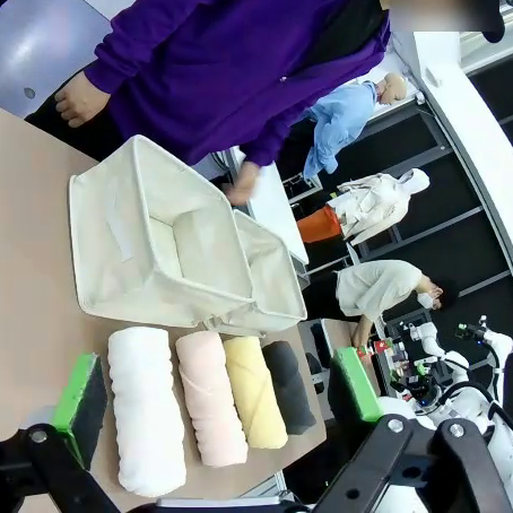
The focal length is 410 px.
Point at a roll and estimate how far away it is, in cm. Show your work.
Position in the image: (201, 354)
Edge pixels: (187, 405), (232, 394)
Size in the image = √((232 - 187)² + (405 - 394)²) = 46 px
Real size ≈ 7.2 cm
Distance = focal length × real size / size in the image = 410 × 7.2 / 46 = 64.2 cm
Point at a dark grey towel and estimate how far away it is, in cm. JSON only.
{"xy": [281, 361], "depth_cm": 89.0}
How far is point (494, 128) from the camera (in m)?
3.674
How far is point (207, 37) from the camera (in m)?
0.591
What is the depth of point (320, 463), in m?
1.899
